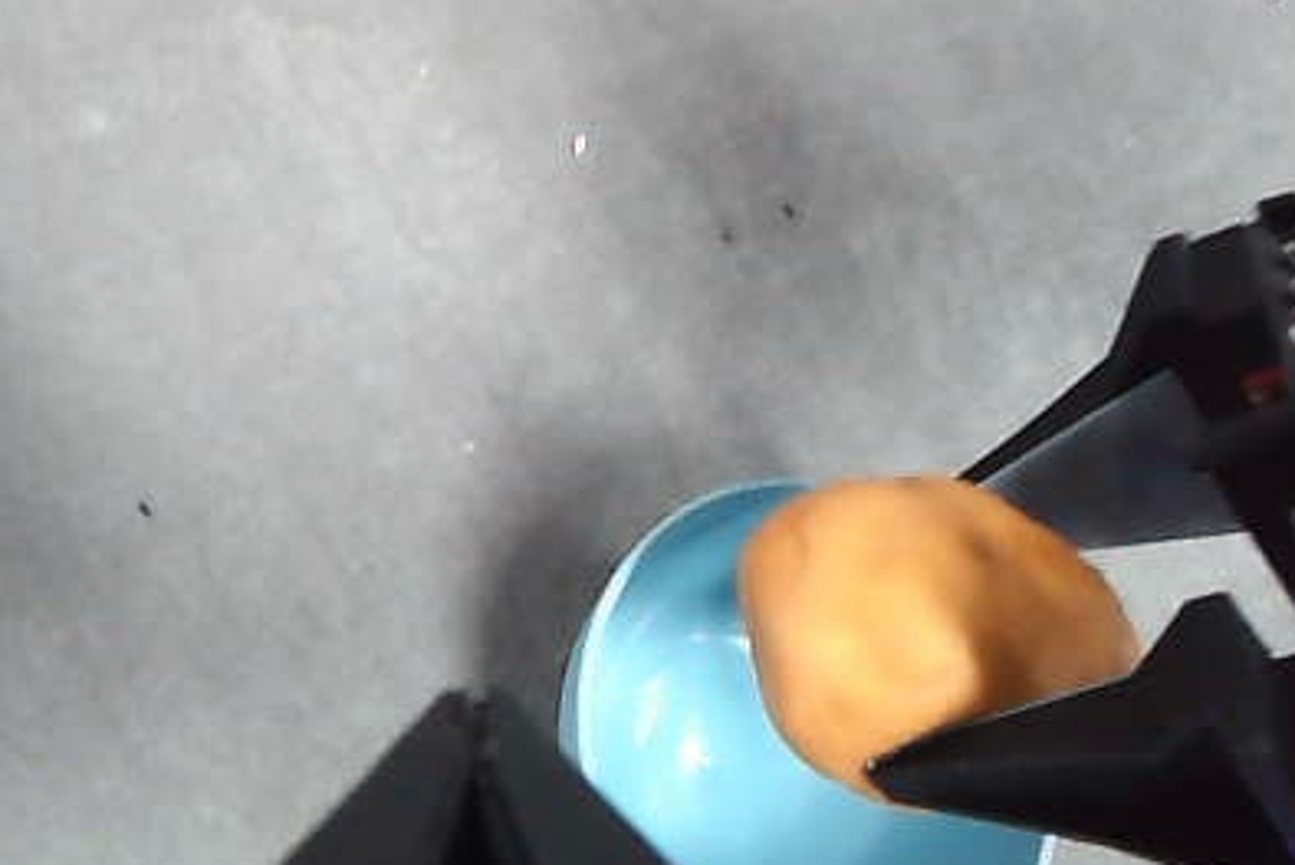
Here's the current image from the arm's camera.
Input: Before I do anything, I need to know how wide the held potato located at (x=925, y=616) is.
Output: 2.4 inches wide.
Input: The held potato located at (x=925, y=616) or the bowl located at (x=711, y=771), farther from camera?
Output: The bowl is further away.
